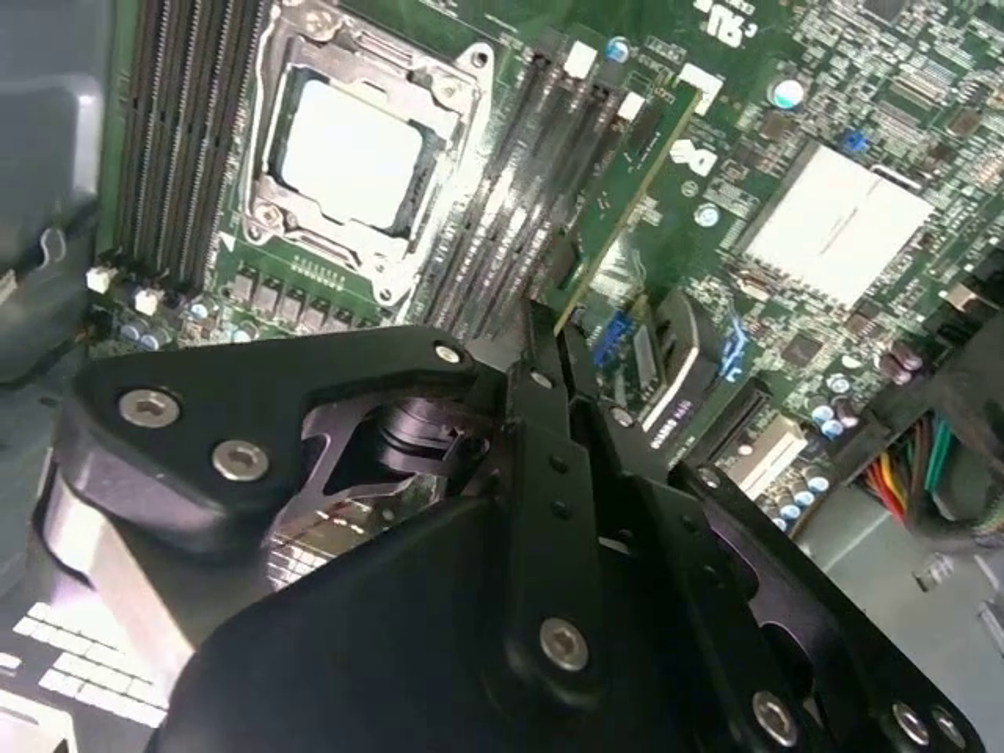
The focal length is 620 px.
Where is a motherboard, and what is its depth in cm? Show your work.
Position in the image: (747, 189)
Edge pixels: (96, 264), (979, 264)
Apparent span = 979 - 96 = 883 px
Real span ≈ 32.8 cm
Distance from the camera = focal length × real span / apparent span = 620 × 32.8 / 883 = 23.0 cm
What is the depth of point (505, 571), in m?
0.07
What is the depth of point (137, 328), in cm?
26.6
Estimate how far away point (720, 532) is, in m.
0.11
